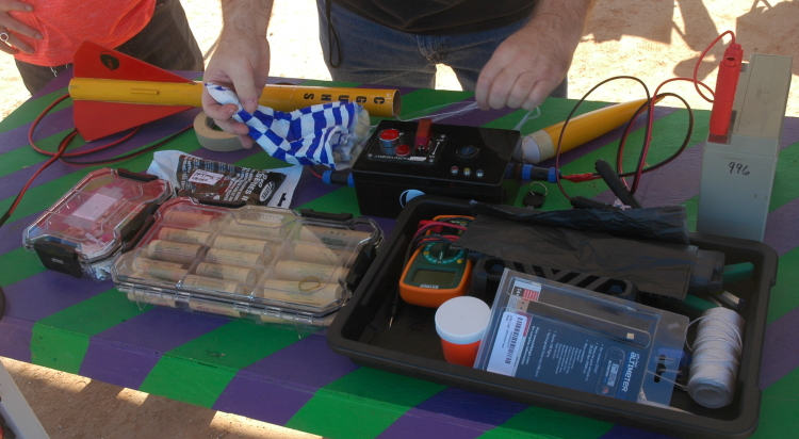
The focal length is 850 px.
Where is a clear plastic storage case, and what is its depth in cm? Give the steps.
Pixel: (247, 261)
Edges: (117, 261), (369, 261)
Apparent span = 369 - 117 = 252 px
Actual span: about 26.7 cm
Distance from the camera = focal length * actual span / apparent span = 850 * 26.7 / 252 = 90.1 cm
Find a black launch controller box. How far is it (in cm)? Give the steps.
Pixel: (430, 164)
Edges: (354, 175), (514, 149)
Apparent span = sqrt((514 - 354)^2 + (175 - 149)^2) = 162 px
Actual span: about 18.0 cm
Distance from the camera = focal length * actual span / apparent span = 850 * 18.0 / 162 = 94.4 cm
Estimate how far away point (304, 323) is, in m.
0.84
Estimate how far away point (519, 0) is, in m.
1.13
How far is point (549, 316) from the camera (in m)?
0.77
